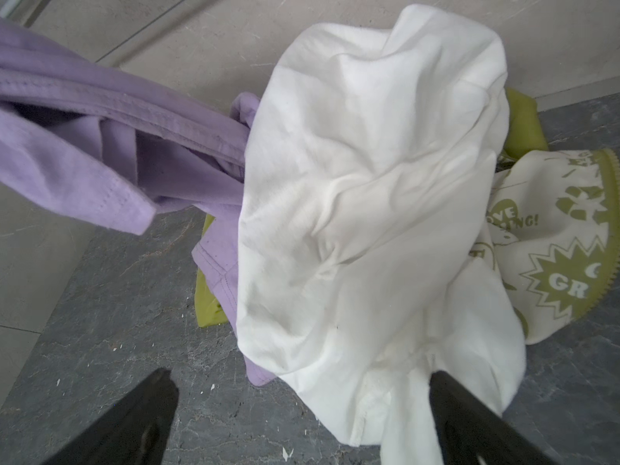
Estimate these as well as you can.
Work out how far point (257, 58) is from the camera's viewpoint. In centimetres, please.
About 31.0 cm

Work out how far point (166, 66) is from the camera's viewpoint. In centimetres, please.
About 33.2 cm

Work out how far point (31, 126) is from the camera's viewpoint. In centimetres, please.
About 10.3 cm

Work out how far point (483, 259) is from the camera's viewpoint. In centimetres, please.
About 18.6 cm

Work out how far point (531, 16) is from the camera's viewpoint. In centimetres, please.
About 25.1 cm

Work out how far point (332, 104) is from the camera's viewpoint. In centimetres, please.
About 17.9 cm

